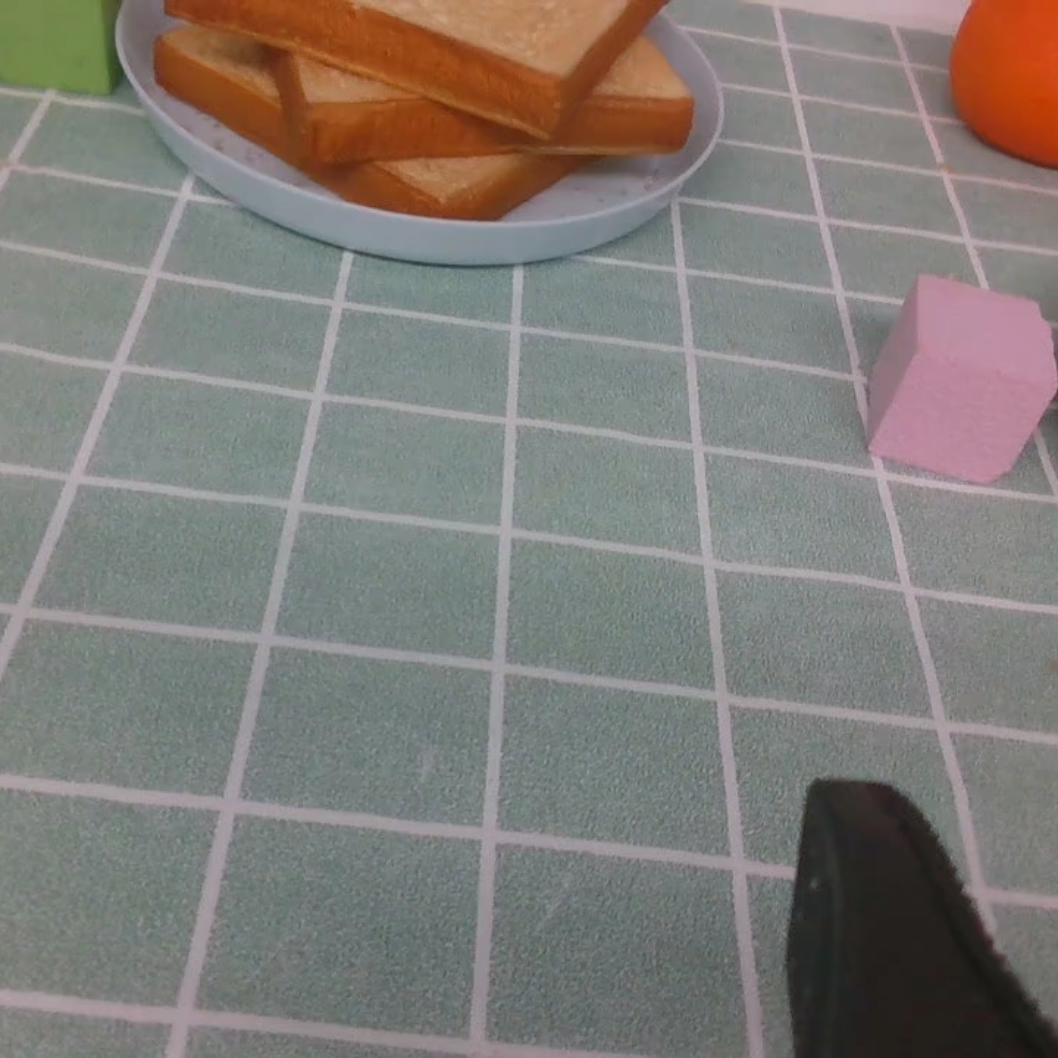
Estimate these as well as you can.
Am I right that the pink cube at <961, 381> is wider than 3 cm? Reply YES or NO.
YES
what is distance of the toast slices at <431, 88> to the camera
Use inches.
Around 13.9 in
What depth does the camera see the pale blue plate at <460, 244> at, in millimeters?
Around 363 mm
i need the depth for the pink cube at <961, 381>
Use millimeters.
Around 320 mm
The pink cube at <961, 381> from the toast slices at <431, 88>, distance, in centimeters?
Around 15.7 cm
